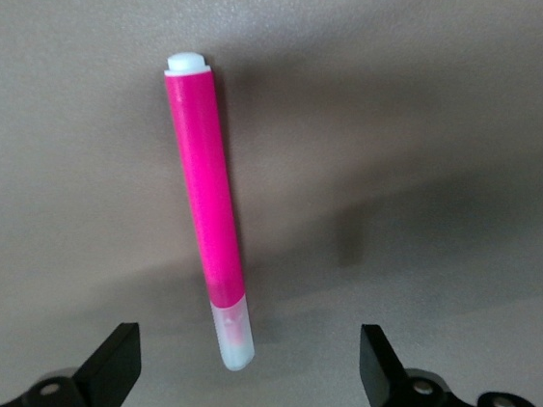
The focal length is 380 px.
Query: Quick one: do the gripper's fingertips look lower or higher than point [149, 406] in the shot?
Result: Higher
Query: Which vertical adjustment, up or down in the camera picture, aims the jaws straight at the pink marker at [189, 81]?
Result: Up
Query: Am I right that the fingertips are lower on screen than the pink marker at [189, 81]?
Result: Yes
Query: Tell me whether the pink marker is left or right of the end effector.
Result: Left
